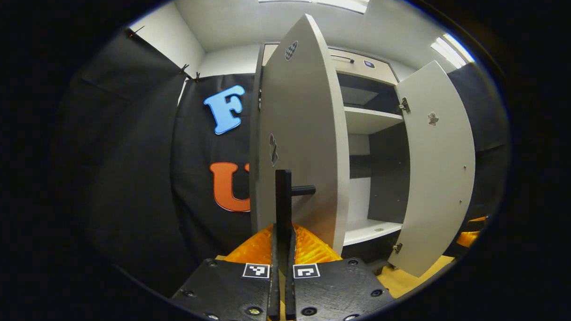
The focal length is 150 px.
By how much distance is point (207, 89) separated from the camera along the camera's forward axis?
2.604 ft

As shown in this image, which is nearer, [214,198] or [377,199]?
[377,199]

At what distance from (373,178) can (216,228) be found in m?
0.847

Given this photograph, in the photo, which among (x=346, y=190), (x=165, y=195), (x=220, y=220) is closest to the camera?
(x=346, y=190)

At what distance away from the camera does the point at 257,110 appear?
30.9cm

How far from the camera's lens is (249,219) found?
715 mm

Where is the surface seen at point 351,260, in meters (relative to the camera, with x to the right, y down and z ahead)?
(0.038, 0.067, 0.063)

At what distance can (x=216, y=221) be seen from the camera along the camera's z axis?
2.241 feet

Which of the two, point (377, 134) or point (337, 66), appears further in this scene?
point (377, 134)

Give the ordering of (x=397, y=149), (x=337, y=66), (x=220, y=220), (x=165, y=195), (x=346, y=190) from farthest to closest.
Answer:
1. (x=220, y=220)
2. (x=165, y=195)
3. (x=397, y=149)
4. (x=337, y=66)
5. (x=346, y=190)

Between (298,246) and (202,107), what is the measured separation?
0.955 m

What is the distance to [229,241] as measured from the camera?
68.4 cm

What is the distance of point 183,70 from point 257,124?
2.906 feet

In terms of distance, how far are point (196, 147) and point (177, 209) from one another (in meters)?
0.420

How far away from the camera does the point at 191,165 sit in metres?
0.696

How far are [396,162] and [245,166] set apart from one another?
2.282ft

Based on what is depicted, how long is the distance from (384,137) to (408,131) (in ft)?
0.491

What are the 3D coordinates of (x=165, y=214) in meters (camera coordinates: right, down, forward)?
(-0.592, 0.303, 0.518)

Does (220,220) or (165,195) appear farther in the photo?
(220,220)

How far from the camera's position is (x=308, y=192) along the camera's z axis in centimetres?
14.0

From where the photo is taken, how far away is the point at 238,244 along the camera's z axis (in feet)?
2.260

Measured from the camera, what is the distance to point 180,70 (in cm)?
60.3

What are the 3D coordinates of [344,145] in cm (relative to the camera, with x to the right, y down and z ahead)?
(4.9, -1.4, 11.8)
